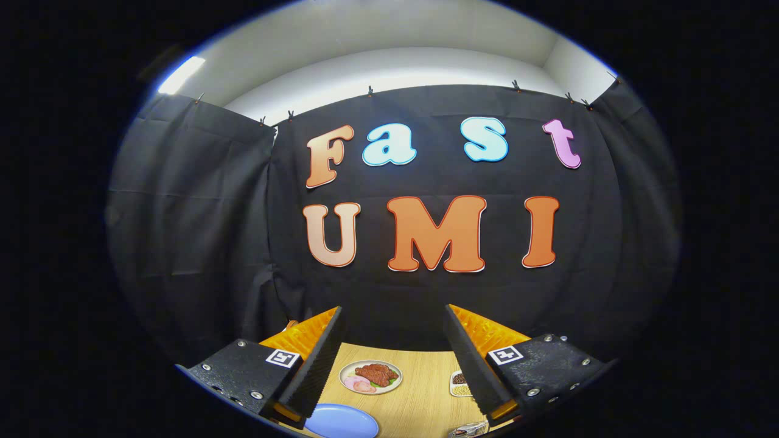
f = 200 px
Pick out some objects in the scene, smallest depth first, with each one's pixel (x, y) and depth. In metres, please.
orange letter: [542, 209], 0.578 m
blue letter: [487, 143], 0.639 m
orange letter: [459, 226], 0.662 m
blue letter: [390, 142], 0.745 m
orange letter: [314, 215], 0.835 m
orange letter: [325, 147], 0.838 m

